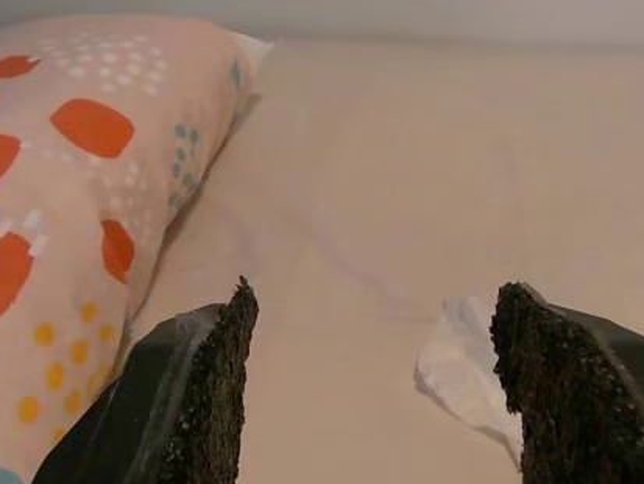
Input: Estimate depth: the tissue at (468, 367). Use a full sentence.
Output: The tissue at (468, 367) is at a depth of 49.7 cm.
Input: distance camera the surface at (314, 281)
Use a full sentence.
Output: In camera coordinates, the surface at (314, 281) has a depth of 58.3 cm.
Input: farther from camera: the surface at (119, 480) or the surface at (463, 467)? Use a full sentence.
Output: Of the pair the surface at (119, 480) and the surface at (463, 467), the one farther out is the surface at (463, 467).
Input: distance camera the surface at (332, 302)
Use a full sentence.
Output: From the viewpoint of this photo, the surface at (332, 302) is 56.3 cm away.
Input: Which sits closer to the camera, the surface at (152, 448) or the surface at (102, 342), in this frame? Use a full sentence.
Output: Of the surface at (152, 448) and the surface at (102, 342), nearest the camera position is the surface at (152, 448).
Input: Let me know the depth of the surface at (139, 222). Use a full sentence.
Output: The z-distance from the camera to the surface at (139, 222) is 50.3 cm.
